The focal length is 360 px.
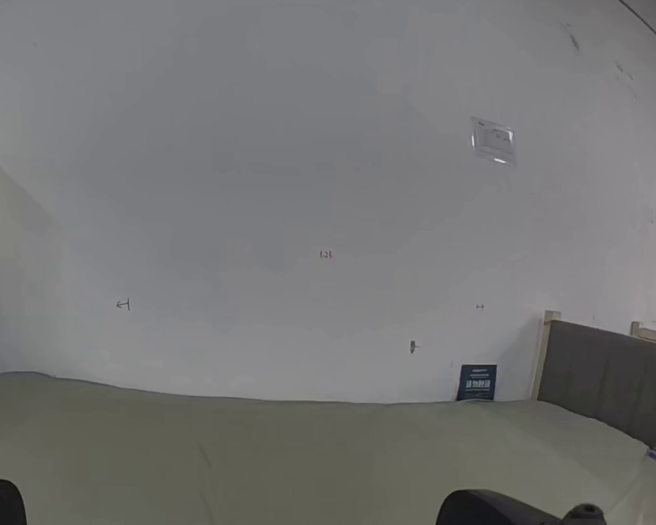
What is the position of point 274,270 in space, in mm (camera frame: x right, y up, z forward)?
(-167, -26, 1138)

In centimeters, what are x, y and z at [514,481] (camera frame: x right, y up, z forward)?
(43.4, -43.7, 64.0)

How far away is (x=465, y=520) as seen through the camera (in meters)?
0.069

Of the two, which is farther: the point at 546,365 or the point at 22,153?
the point at 546,365

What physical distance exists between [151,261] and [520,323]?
1386 millimetres

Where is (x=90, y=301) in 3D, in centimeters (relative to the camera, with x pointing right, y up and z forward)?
(-76.0, -10.8, 99.5)

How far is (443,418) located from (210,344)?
0.765 metres

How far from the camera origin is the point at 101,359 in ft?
3.258

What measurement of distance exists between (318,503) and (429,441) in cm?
41.5

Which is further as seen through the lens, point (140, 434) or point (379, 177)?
point (379, 177)

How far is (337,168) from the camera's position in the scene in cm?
119.9

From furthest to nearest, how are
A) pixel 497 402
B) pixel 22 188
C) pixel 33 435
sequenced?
pixel 497 402 → pixel 22 188 → pixel 33 435

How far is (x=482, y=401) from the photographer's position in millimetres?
1243

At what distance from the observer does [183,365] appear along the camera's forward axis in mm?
1058

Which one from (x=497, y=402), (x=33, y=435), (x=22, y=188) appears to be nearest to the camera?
(x=33, y=435)

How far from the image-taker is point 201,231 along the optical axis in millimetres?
1090

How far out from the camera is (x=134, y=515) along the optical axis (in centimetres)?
39.9

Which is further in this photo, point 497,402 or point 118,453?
point 497,402

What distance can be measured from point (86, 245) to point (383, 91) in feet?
3.794

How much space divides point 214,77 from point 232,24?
9.64 inches

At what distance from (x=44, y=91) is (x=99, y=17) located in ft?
1.215

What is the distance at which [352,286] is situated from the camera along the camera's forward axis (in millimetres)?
1195

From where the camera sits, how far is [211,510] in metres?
0.460
